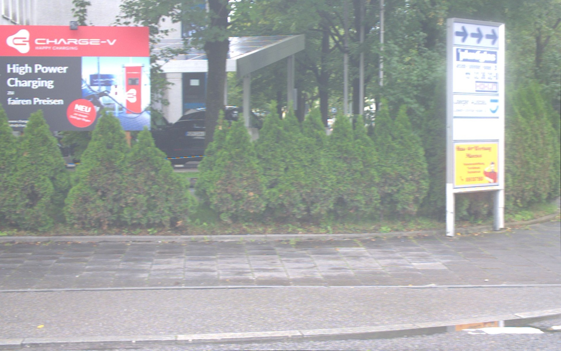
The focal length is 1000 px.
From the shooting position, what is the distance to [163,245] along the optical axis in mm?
12345

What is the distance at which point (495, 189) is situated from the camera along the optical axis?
13582mm

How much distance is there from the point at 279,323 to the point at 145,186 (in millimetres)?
4618

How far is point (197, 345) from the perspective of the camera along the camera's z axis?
771 centimetres

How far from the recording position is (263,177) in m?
12.7

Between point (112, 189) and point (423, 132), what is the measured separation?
523cm

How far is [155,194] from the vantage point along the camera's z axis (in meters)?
12.5

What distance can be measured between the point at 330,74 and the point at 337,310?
90.3 ft

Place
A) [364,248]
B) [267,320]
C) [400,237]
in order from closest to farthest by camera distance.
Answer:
[267,320], [364,248], [400,237]

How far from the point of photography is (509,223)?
1368 centimetres

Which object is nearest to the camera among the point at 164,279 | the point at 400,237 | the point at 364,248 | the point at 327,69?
the point at 164,279

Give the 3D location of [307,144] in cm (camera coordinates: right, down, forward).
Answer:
(37, -34, 1282)

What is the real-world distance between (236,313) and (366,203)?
15.0ft

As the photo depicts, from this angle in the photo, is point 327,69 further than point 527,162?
Yes

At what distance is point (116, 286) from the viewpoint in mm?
9908

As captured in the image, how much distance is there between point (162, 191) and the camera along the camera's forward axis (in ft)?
41.1

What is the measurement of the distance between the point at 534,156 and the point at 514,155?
0.55 m

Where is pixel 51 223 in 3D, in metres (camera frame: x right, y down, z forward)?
(-2.83, 0.64, 12.47)

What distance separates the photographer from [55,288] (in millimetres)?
9761

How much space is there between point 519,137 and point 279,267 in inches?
203

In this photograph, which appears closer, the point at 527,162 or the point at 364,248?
the point at 364,248

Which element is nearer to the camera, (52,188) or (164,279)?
(164,279)

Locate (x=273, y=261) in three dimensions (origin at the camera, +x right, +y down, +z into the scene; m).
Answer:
(-0.05, 0.99, 11.09)
